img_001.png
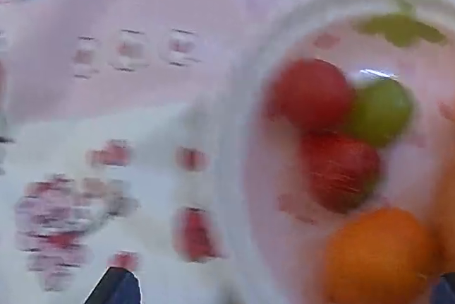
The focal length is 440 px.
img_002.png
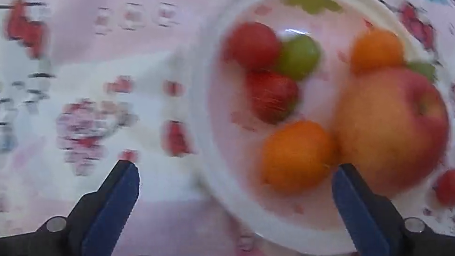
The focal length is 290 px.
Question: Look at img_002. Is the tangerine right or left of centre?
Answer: right

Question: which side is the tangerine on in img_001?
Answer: right

